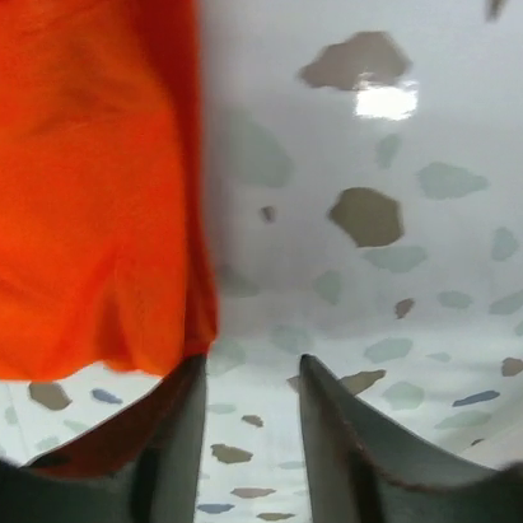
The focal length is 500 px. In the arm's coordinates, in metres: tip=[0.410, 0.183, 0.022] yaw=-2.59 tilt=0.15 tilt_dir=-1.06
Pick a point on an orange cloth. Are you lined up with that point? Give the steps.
Orange cloth: pixel (20, 228)
Where the gripper would land: (251, 337)
Gap right in the image ≈ -0.058 m
Gap up in the image ≈ 0.044 m
Image right, in the arm's axes = (cos(yaw), sin(yaw)) = (cos(-2.59), sin(-2.59)) = (-0.852, -0.524)
Image up, in the arm's axes = (-sin(yaw), cos(yaw)) = (0.524, -0.852)
Move = gap right · image right + gap up · image up = -0.058 · (-0.852, -0.524) + 0.044 · (0.524, -0.852) = (0.072, -0.007) m
New position = tip + move = (0.410, 0.183) + (0.072, -0.007) = (0.482, 0.176) m
Distance to move = √(0.072² + (-0.007)²) = 0.072 m
Lined up (within 0.02 m)? 0.072 ≥ 0.02, so no
